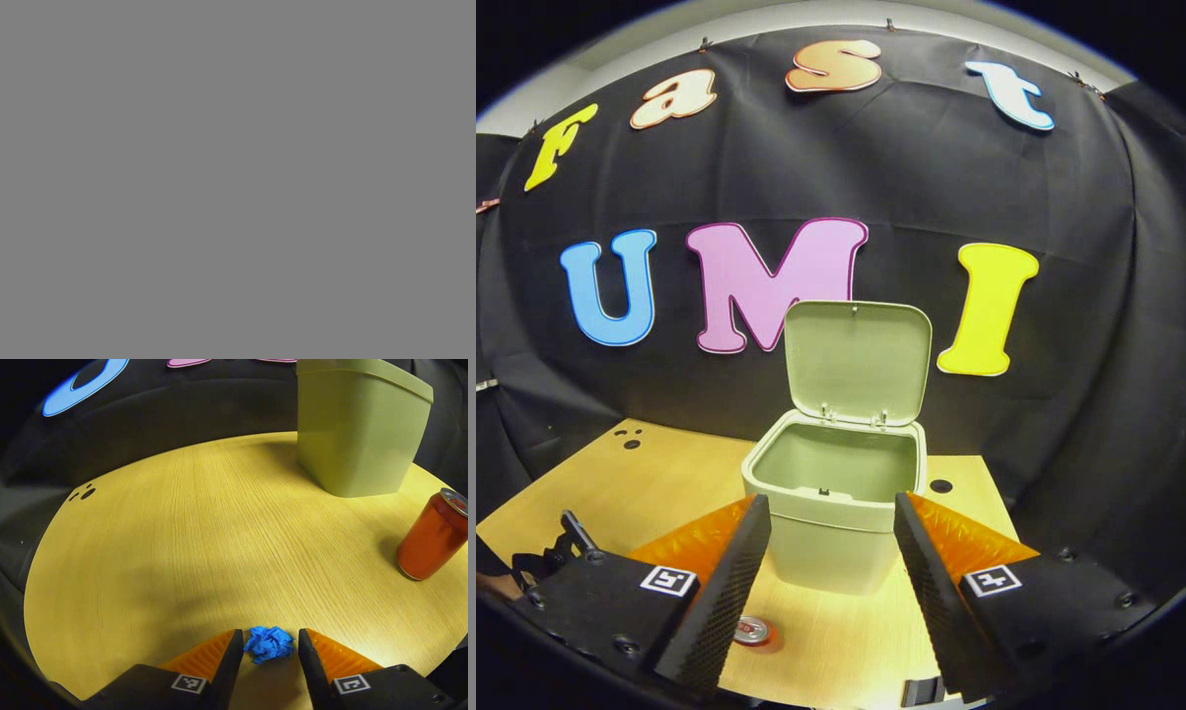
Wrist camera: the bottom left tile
> distance from camera to the worktop at (171, 541)?
229 mm.
> Tell which is farther away: pixel (253, 591) or pixel (357, 522).
Pixel (357, 522).
> Which is nearer to the camera, would you say: pixel (163, 552) or pixel (216, 425)?
Pixel (163, 552).
> Pixel (335, 525) is how far from the camera?
211 mm.
> Guess how far the bin at (361, 426) is from the lens.
161 mm.
> Estimate the distance from the camera to pixel (306, 655).
88 mm.
